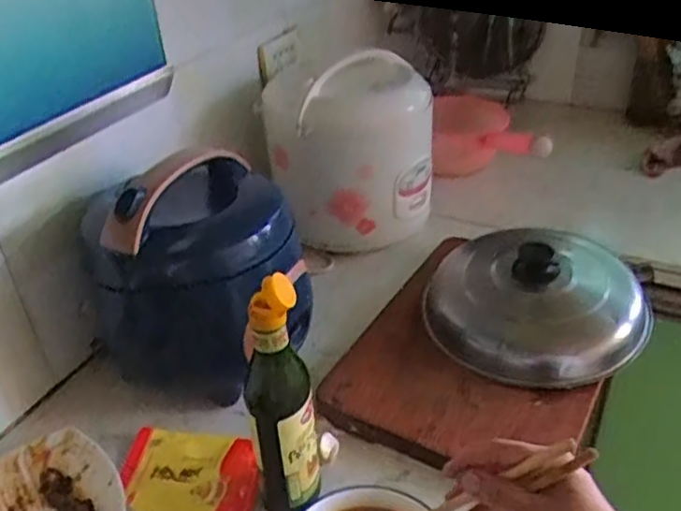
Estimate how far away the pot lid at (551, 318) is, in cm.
80.5
